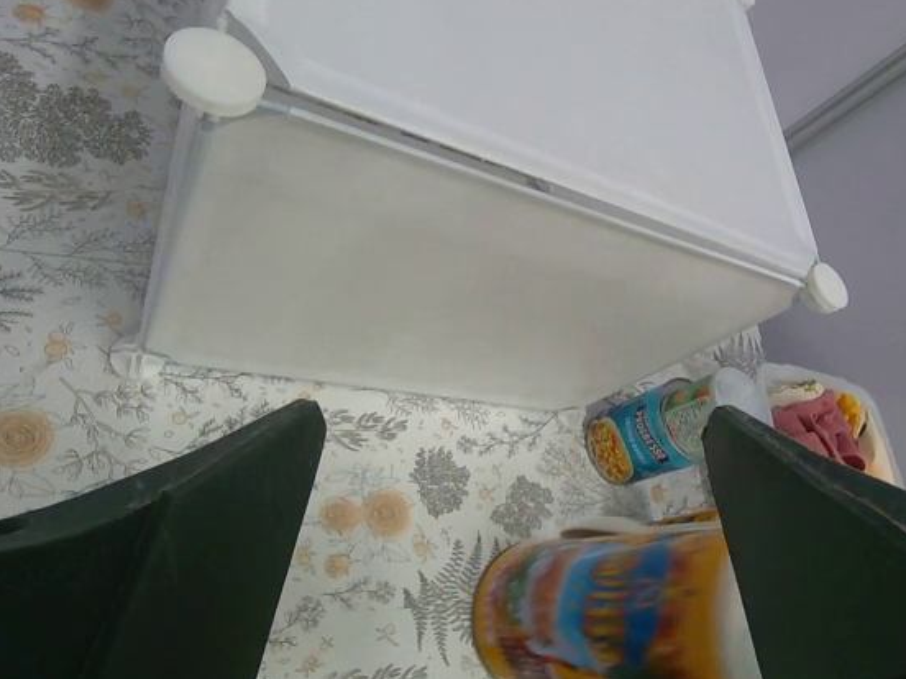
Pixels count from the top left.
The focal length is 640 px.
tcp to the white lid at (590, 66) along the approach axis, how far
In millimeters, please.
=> 292 millimeters
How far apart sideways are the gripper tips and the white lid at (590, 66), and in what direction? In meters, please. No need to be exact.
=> 0.05 meters to the right
